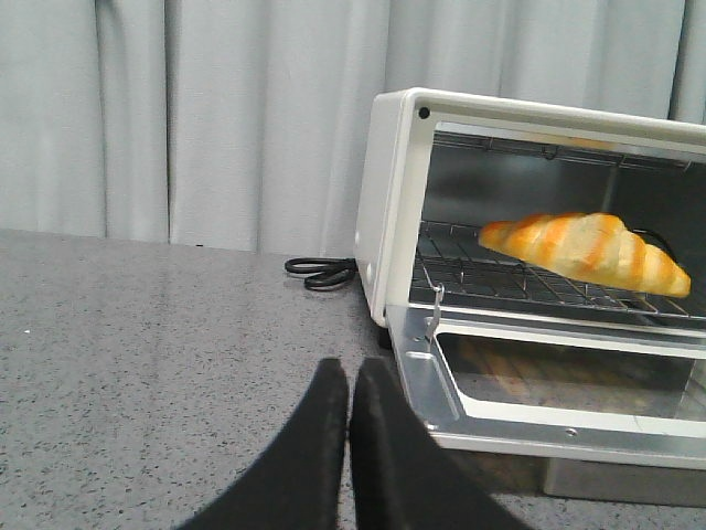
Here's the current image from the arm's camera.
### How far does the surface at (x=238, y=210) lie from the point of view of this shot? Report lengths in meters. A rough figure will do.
About 0.66 meters

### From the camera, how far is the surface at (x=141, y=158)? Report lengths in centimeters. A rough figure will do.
About 64 centimeters

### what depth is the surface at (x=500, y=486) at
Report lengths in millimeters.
About 293 millimeters

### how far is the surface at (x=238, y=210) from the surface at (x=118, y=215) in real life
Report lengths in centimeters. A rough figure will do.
About 14 centimeters

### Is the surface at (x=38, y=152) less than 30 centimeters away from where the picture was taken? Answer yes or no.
No

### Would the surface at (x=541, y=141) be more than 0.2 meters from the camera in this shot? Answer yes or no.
Yes

